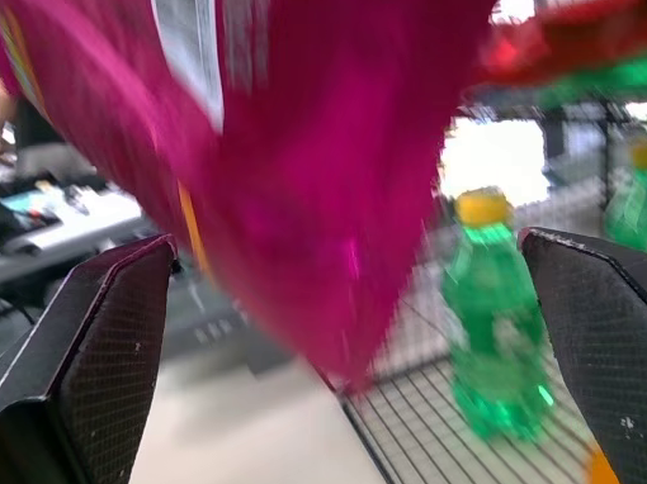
the spot at (72,326) z-depth ... 6 cm.
closer to viewer the spot at (485,214) vs the spot at (53,340) ... The spot at (53,340).
closest between the spot at (78,303) and the spot at (575,290) ... The spot at (78,303).
the spot at (169,425) distance from viewpoint ... 41 cm.
